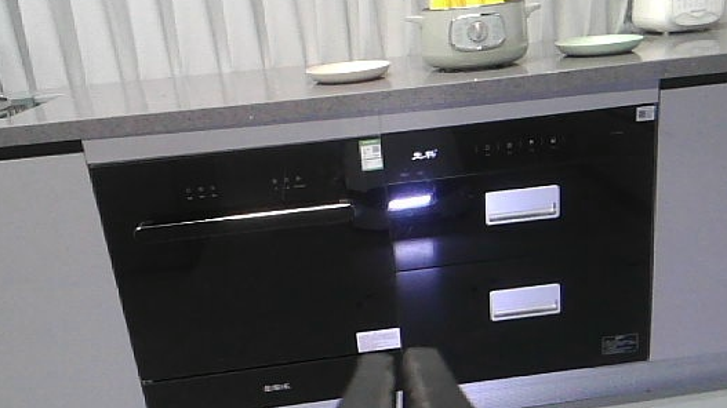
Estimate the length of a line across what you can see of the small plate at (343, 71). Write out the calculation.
True size ≈ 17.2 cm
Edge pixels: (308, 75), (386, 68)
Apparent size = √((386 - 308)² + (75 - 68)²) = 78 px
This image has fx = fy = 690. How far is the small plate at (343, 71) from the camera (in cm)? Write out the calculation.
Distance = focal length · true size / apparent size = 690 · 17.2 / 78 = 152.2 cm
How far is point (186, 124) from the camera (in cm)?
135.5
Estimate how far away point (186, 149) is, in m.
1.375
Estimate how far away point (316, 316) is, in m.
1.529
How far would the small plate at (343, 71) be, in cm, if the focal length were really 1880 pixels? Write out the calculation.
Distance = focal length · true size / apparent size = 1880 · 17.2 / 78 = 414.6 cm
